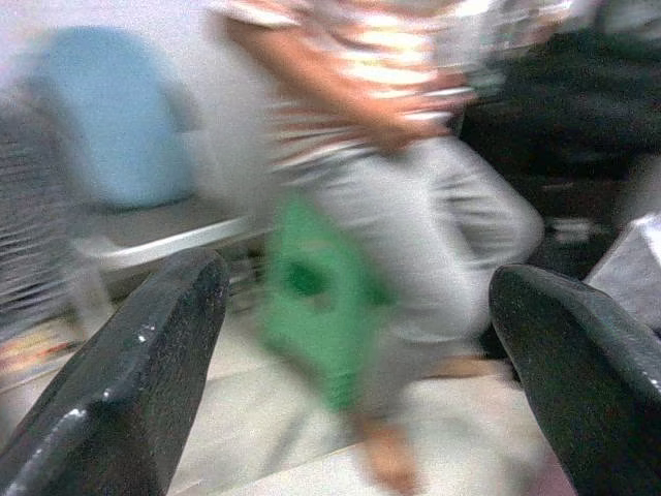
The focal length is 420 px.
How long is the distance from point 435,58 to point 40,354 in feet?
3.847

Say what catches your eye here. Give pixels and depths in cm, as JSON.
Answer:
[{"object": "green stool", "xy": [309, 288], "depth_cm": 95.4}, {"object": "seated person", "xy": [414, 207], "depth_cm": 71.3}]

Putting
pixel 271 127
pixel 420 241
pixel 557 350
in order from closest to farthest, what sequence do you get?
pixel 557 350 < pixel 420 241 < pixel 271 127

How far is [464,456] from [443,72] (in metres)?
0.817

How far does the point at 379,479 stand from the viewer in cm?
84.7

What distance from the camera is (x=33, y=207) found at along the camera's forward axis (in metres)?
0.441

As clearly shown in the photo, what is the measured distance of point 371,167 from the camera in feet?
2.402

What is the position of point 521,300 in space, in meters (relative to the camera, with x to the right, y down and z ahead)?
(0.041, 0.011, 0.091)

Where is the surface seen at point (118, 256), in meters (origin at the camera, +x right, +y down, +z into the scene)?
(-0.439, 0.016, 0.862)

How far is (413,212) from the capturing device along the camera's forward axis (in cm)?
70.8

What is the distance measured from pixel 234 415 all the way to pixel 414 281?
0.573 metres

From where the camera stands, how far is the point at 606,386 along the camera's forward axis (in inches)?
2.54

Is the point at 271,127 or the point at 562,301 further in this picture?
the point at 271,127

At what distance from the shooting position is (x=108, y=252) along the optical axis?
2.825 ft

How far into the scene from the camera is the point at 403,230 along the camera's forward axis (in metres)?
0.694

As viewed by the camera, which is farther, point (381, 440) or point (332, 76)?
point (381, 440)

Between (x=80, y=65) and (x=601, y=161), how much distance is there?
1229 mm

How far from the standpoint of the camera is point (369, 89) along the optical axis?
2.327 feet
